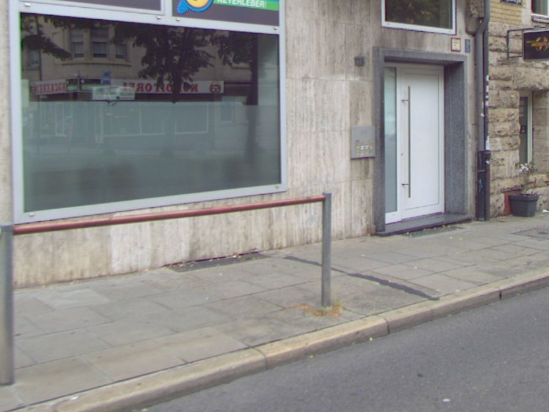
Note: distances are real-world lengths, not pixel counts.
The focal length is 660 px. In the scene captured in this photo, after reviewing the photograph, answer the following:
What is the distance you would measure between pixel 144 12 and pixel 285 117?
217cm

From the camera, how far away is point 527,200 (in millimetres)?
10983

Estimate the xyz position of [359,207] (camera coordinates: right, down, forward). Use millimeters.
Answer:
(1131, 15, 8791)

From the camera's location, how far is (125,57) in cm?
1229

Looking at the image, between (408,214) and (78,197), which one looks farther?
(408,214)

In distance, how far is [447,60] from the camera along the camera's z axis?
1000 centimetres

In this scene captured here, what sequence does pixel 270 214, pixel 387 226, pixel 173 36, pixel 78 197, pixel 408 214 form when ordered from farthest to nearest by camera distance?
1. pixel 173 36
2. pixel 408 214
3. pixel 387 226
4. pixel 270 214
5. pixel 78 197

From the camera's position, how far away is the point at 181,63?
35.3 ft

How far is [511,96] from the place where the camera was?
10889mm

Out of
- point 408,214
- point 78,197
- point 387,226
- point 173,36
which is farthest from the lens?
point 173,36

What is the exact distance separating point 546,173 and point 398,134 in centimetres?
386

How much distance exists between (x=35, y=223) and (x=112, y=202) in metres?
0.75

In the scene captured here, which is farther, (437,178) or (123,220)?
(437,178)

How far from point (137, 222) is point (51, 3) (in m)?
2.19

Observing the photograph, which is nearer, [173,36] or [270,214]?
[270,214]

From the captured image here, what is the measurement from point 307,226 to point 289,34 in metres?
2.28

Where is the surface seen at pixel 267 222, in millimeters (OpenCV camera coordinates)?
(-81, 180, 7753)

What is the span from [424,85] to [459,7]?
130cm

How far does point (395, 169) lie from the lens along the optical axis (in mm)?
9588

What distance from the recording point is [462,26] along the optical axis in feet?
32.7

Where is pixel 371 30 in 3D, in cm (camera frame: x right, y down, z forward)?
(131, -228, 863)

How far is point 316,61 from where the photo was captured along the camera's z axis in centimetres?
806

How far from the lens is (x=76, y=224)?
20.5 feet
